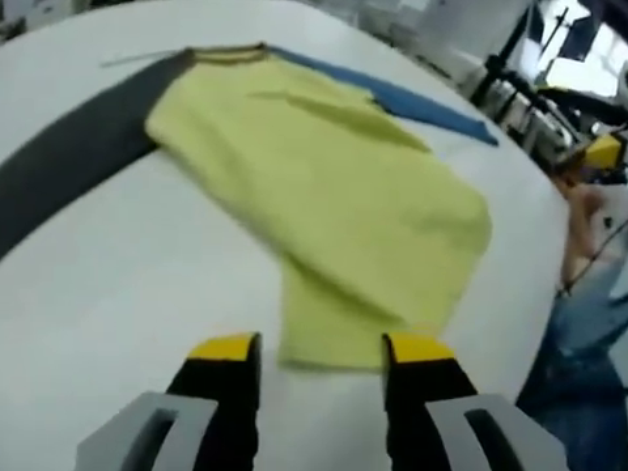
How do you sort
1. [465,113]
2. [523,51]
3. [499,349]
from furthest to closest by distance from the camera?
[523,51], [465,113], [499,349]

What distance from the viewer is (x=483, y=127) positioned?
1.490ft

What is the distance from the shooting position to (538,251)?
271mm

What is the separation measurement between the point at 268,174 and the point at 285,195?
0.023 m

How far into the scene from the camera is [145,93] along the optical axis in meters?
0.231

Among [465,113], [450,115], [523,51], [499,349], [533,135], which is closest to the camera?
[499,349]

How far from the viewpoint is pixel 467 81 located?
162.8 centimetres

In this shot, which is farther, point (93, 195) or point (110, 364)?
point (93, 195)

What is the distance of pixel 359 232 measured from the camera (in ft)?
0.637

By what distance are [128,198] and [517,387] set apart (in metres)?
0.330

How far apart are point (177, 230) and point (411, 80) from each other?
0.541 m

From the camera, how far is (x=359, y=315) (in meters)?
0.158

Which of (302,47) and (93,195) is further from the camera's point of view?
(302,47)

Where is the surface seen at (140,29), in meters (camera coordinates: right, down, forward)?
(-0.345, -0.394, 0.349)

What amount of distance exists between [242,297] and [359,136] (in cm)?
20.4

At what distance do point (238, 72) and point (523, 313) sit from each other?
0.420 metres

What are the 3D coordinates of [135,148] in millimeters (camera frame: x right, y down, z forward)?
(-147, -69, 186)

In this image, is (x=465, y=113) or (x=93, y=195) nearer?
(x=93, y=195)

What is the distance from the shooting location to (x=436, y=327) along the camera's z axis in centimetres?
16.9

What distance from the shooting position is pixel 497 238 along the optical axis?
0.255 meters

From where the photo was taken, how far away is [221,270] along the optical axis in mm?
156

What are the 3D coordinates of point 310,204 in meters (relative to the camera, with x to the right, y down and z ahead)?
(-0.002, -0.022, 0.194)

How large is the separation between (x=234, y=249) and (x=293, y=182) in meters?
0.069
